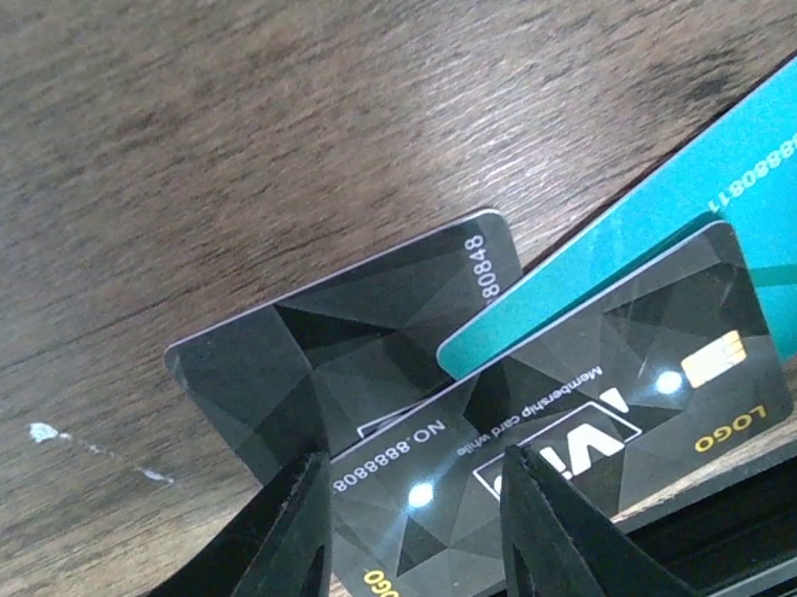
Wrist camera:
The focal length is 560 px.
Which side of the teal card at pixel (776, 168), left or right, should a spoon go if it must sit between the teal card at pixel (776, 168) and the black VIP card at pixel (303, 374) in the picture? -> left
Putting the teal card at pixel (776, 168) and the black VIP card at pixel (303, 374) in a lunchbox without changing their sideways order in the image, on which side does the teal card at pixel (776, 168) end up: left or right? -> right
